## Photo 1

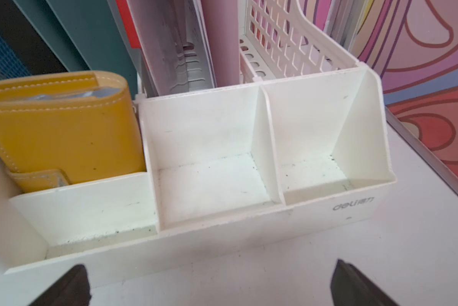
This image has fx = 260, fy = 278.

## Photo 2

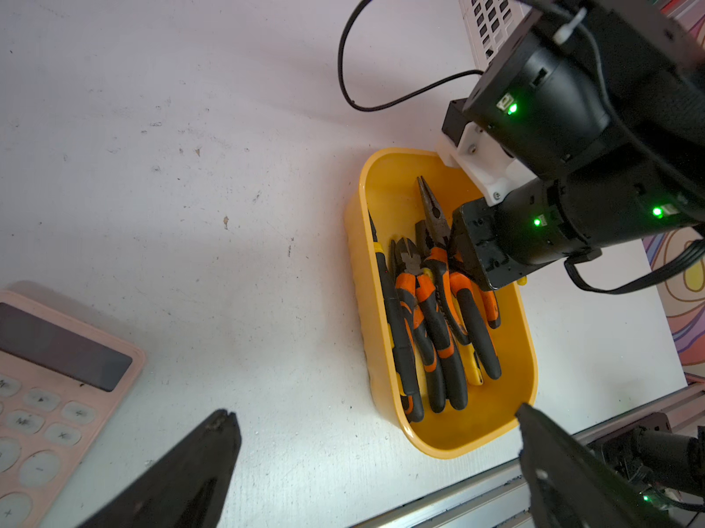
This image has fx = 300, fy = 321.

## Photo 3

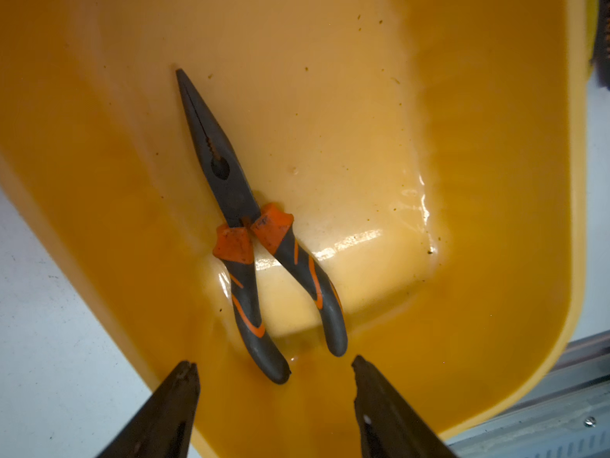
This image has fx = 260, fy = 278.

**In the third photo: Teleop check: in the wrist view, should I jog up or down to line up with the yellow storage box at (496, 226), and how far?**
4 cm up

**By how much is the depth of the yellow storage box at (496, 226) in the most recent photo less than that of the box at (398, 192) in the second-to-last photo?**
21 cm

